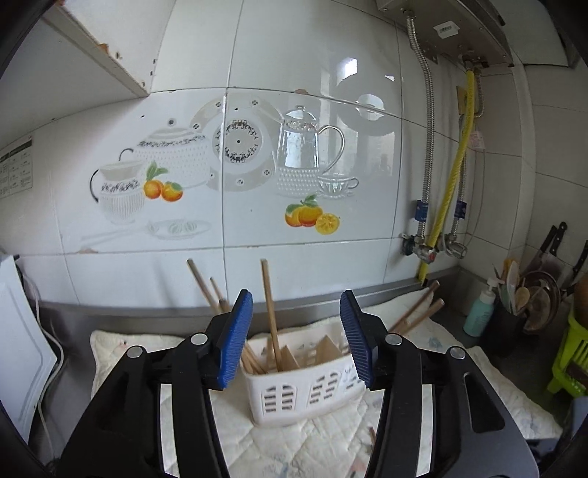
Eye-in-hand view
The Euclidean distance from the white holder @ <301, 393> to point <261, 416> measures 73 mm.
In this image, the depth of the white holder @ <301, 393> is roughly 240 mm.
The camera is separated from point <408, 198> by 437 mm.
